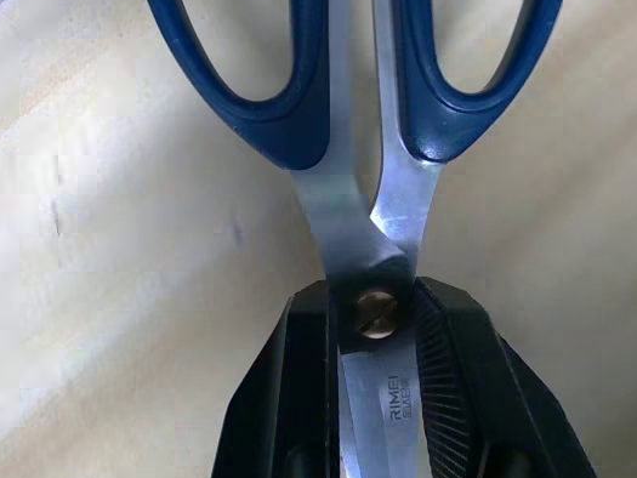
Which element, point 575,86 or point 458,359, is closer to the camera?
point 458,359

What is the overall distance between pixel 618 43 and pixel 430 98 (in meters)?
0.087

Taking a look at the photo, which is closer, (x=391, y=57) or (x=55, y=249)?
(x=391, y=57)

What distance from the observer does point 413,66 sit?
8.1 cm

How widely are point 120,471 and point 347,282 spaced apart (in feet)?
0.276

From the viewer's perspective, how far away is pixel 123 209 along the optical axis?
0.138 m

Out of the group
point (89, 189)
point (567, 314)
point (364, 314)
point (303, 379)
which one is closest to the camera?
point (303, 379)

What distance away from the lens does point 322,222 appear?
9.2 cm

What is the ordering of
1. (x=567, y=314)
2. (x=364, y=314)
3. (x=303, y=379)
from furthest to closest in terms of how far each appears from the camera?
(x=567, y=314) > (x=364, y=314) > (x=303, y=379)

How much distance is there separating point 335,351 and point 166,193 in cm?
8.5

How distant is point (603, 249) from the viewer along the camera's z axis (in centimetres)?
12.2

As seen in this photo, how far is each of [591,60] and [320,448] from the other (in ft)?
0.423

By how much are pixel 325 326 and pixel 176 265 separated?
0.230 ft

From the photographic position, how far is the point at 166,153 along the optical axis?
0.140 metres

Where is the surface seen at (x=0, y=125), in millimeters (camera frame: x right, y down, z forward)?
(-97, -35, 149)

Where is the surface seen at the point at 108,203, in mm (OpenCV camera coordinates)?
(-60, -10, 139)

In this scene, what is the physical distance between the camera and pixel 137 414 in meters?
0.127

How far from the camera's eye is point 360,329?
0.097m

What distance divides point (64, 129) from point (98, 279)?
0.048 m

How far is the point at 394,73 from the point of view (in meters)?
0.085

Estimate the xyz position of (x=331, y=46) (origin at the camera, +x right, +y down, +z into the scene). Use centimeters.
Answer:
(0.2, -3.4, 8.4)

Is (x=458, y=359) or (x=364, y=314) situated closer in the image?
(x=458, y=359)

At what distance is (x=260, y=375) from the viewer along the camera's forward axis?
7.0cm
